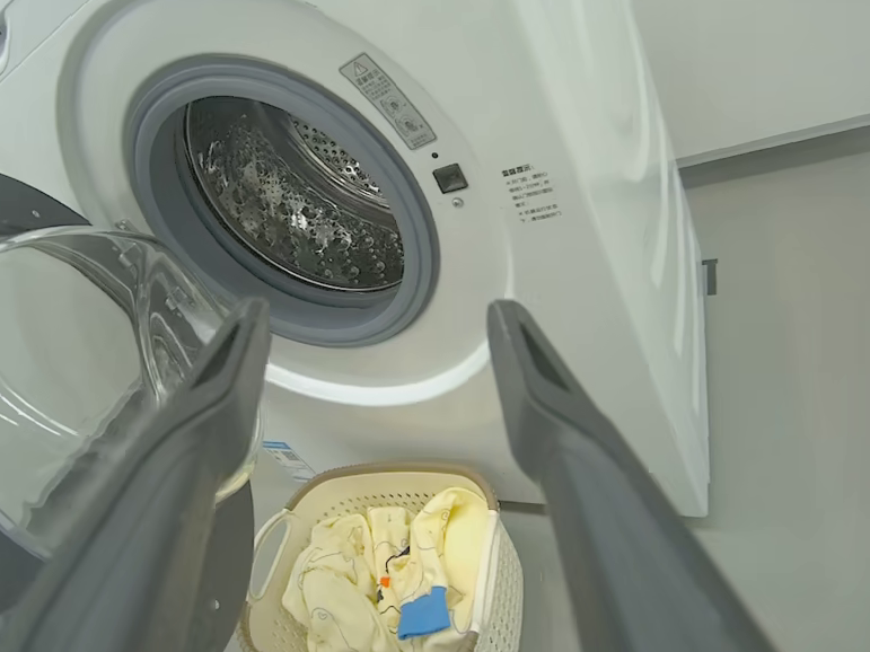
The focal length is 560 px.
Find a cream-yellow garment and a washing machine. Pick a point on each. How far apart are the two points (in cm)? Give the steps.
Cream-yellow garment: pixel (327, 599), depth ~ 53.4 cm
Washing machine: pixel (292, 54), depth ~ 39.2 cm
Difference across the image ~ 47.6 cm
Depth difference = 53.4 - 39.2 = 14.2 cm
Straight-line distance = sqrt(difference across the image**2 + depth difference**2) = sqrt(47.6**2 + 14.2**2) = 49.7 cm
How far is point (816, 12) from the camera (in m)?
0.728
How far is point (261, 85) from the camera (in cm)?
41.2
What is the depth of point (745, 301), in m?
0.738
